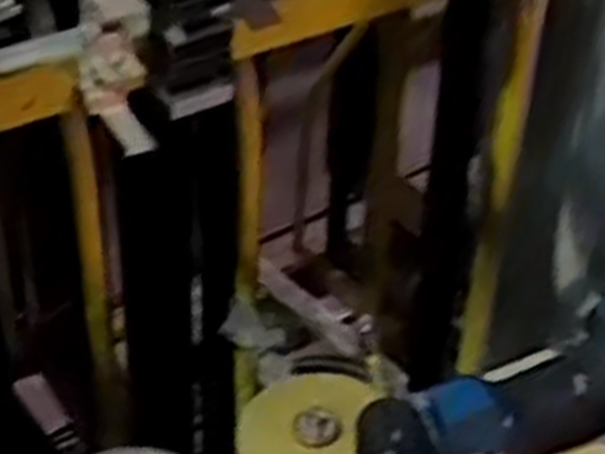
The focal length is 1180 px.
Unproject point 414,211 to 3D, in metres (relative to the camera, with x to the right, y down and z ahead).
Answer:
(0.208, -0.028, 2.279)

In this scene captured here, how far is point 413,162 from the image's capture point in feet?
7.171

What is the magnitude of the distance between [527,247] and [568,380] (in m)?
0.556

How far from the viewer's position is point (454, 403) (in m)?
0.759

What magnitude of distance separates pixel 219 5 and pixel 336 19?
0.397 feet

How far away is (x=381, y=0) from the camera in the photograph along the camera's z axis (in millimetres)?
893

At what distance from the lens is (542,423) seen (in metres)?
0.798

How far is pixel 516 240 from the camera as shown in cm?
132.1

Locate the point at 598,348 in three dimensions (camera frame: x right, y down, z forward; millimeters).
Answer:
(188, 79, 788)

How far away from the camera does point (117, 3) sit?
0.735m

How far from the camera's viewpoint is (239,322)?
3.303 ft

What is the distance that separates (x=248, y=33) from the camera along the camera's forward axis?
81.7 centimetres

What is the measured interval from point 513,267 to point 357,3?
0.567 m

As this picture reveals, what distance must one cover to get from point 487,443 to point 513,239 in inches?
23.03

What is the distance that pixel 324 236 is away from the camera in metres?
2.143

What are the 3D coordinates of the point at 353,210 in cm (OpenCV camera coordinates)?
(9.0, -3.0, 220.0)

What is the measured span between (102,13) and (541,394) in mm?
372

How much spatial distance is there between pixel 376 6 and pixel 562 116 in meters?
0.164
